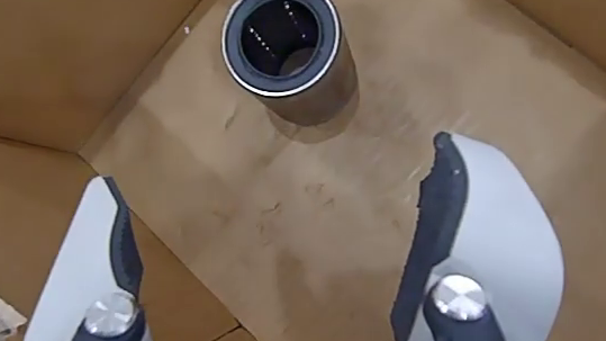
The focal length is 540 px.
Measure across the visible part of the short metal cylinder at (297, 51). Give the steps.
Actual size ≈ 5.0 cm
Opposite edges: (231, 73), (344, 36)
Size in pixels = sqrt((344 - 231)^2 + (73 - 36)^2) = 119 px
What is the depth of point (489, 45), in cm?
26.9
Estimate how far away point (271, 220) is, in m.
0.29
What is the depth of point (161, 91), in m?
0.31
